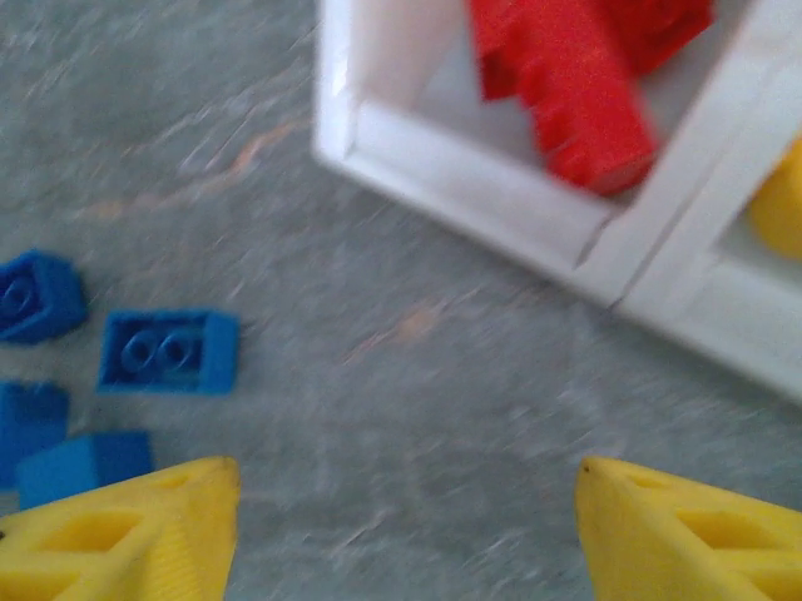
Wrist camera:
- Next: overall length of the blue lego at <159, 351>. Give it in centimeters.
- I'd guess 5.2 centimeters.
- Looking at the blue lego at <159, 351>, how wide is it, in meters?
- Probably around 0.032 meters.
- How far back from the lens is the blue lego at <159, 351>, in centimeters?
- Close to 19.1 centimeters.
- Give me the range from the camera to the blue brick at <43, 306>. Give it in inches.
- Estimated at 8.5 inches.
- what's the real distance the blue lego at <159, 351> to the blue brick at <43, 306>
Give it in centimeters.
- 7.2 centimeters or so.
